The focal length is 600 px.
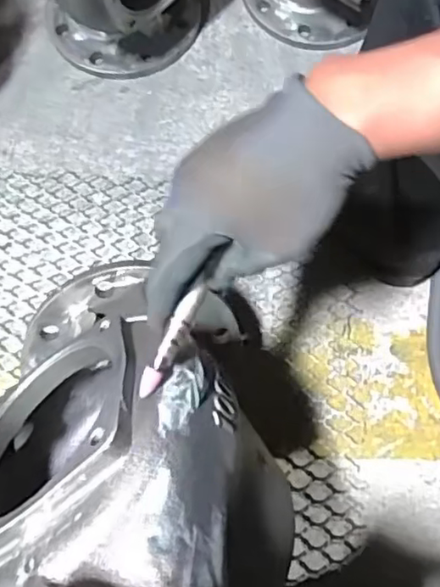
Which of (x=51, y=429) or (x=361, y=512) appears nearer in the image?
(x=51, y=429)

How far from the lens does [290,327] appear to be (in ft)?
2.34

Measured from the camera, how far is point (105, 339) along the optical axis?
45.6cm

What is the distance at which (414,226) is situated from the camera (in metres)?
0.62

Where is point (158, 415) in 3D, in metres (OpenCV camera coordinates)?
(-0.037, 0.070, 0.381)

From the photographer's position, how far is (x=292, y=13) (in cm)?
78.5

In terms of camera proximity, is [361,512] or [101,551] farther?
[361,512]

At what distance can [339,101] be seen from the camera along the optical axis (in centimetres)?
28.1

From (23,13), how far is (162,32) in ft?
0.70

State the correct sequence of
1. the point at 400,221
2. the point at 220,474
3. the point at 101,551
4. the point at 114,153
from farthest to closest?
1. the point at 114,153
2. the point at 400,221
3. the point at 220,474
4. the point at 101,551

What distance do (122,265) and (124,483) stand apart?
257 mm

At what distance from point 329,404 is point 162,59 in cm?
48.8

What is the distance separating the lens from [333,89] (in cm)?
28.4

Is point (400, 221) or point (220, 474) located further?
point (400, 221)

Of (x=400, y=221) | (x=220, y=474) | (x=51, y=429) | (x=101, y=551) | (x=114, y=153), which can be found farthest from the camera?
(x=114, y=153)

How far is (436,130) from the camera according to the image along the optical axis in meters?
0.29

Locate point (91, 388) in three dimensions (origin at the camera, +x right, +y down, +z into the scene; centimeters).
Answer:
(-11.1, 7.8, 55.0)

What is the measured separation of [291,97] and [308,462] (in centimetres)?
48.1

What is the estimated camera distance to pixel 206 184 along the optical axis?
11.82 inches

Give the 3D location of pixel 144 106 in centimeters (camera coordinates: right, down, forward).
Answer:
(-10.1, -25.2, 77.5)

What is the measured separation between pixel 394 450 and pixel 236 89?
0.49 meters

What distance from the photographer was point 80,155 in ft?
2.50

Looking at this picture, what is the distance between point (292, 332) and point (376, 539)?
0.23 meters
